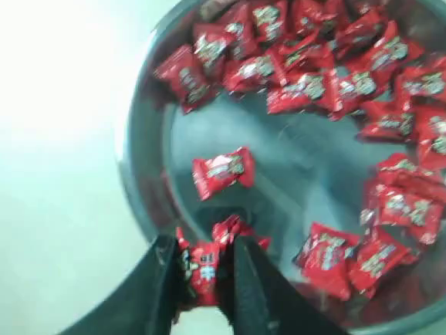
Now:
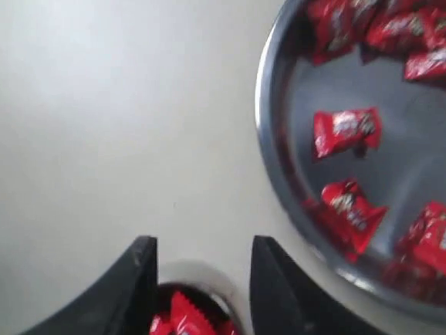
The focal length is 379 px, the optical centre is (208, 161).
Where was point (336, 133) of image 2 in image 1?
[212, 178]
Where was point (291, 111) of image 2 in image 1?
[171, 162]
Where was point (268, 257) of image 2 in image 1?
on the gripper
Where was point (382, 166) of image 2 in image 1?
[261, 197]
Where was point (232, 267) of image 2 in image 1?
hidden
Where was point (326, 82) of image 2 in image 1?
[199, 128]
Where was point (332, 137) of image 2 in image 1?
[210, 181]
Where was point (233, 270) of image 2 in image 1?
hidden
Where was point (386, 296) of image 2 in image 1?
hidden
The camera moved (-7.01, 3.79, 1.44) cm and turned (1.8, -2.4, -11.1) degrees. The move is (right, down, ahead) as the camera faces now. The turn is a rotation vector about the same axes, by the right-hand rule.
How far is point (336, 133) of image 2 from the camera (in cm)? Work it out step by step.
Same point in image 1: (212, 178)
Lens distortion: small
With the camera's turn undone = (212, 178) rotated by (-1.8, 2.4, 11.1) degrees = (223, 192)
Shift in x = 223 - 336 = -113 px
Pixels from centre = 223 - 208 = 15 px
Depth = (focal length × move right - pixels from centre × move ahead) / shift = (379 × (-7.01) - 15 × 1.44) / (-113) = (-2656.79 - 21.6) / (-113) = -2678.39 / (-113) = 23.7 cm
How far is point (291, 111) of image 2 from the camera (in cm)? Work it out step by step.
Same point in image 1: (171, 162)
Lens distortion: small
With the camera's turn undone = (171, 162) rotated by (-1.8, 2.4, 11.1) degrees = (186, 168)
Shift in x = 186 - 291 = -105 px
Pixels from centre = 186 - 208 = -22 px
Depth = (focal length × move right - pixels from centre × move ahead) / shift = (379 × (-7.01) - (-22) × 1.44) / (-105) = (-2656.79 - (-31.68)) / (-105) = -2625.11 / (-105) = 25.0 cm
